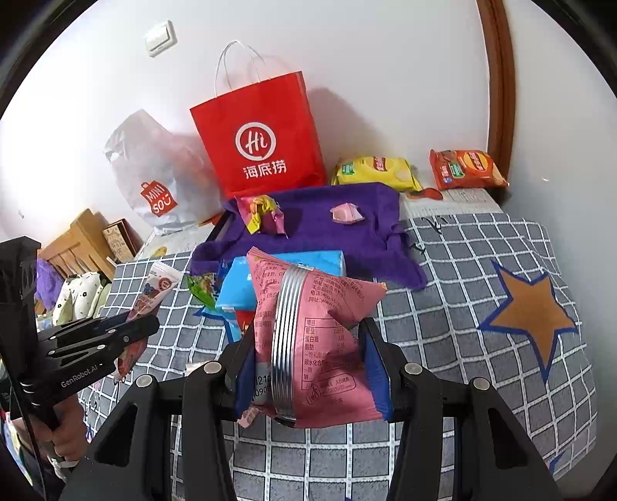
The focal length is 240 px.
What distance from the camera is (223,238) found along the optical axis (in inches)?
17.70

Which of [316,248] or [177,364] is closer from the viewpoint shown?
[177,364]

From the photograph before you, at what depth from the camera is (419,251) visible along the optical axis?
0.34 meters

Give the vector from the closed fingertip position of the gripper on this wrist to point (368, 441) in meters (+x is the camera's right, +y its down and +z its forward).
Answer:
(0.054, 0.140, 0.051)

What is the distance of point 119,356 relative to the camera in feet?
0.45

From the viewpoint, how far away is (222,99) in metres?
0.35

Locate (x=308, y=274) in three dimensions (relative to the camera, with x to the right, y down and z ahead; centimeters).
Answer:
(-0.2, 0.6, 11.0)

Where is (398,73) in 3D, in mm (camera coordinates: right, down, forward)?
(189, -416, 374)

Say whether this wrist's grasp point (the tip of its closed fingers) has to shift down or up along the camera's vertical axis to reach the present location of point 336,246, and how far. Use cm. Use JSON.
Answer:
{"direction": "up", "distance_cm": 6.0}

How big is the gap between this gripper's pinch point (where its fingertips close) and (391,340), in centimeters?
16.3

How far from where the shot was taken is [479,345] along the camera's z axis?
8.45 inches

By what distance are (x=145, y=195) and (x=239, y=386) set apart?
587mm

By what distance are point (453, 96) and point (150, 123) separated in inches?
27.22

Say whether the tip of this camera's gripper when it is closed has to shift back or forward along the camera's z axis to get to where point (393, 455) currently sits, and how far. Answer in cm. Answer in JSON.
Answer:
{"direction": "forward", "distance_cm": 3.4}

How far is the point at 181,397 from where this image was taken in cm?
6.1

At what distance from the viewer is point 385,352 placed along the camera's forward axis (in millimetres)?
82

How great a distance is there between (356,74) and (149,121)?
18.29 inches

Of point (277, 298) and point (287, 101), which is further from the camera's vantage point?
point (287, 101)

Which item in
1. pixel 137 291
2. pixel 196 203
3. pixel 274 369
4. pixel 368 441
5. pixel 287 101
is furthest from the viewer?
pixel 196 203

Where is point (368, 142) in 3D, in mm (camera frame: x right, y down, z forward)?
(131, -286, 504)

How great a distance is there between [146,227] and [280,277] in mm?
901

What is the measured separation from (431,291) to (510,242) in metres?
0.20

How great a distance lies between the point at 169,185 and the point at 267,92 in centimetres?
29.2

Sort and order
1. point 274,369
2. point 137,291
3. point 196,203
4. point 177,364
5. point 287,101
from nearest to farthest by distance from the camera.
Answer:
point 274,369 → point 177,364 → point 287,101 → point 137,291 → point 196,203

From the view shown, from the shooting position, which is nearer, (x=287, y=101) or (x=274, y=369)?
(x=274, y=369)

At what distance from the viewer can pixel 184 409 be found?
50 mm

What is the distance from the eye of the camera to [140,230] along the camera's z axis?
0.75 metres
